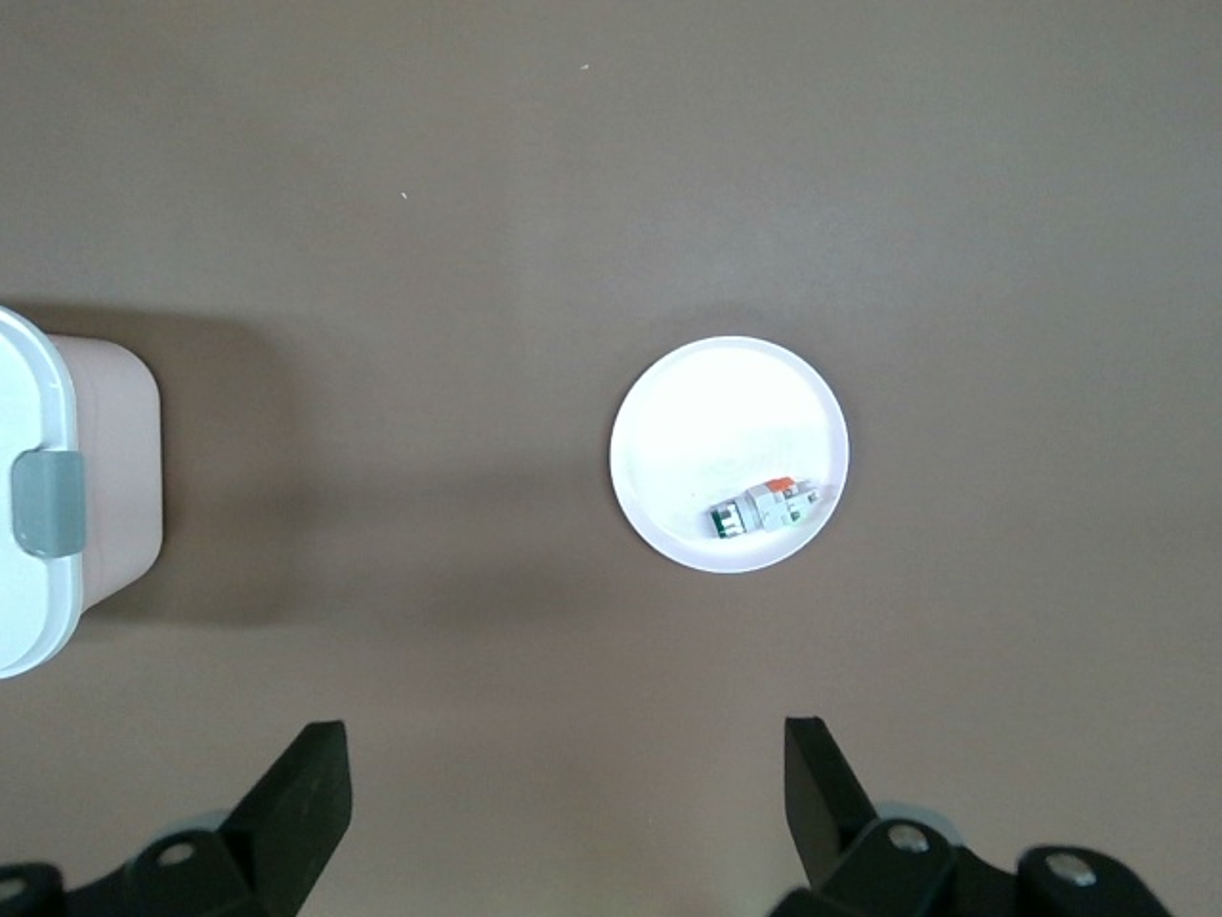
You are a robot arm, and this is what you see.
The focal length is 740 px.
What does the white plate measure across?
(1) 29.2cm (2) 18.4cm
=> (2) 18.4cm
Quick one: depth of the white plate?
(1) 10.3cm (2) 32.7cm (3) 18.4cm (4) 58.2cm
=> (4) 58.2cm
